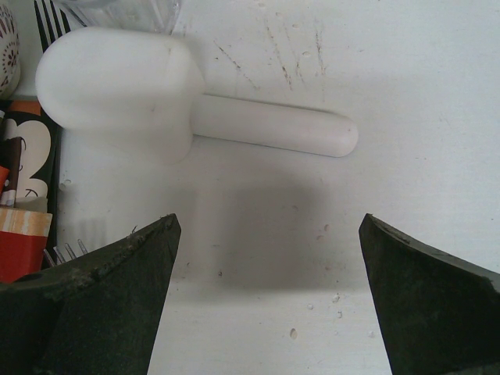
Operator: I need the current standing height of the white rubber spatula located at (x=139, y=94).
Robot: 1.7 inches
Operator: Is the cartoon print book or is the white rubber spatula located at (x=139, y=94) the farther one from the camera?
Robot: The cartoon print book
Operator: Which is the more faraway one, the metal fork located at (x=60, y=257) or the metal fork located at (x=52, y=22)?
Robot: The metal fork located at (x=52, y=22)
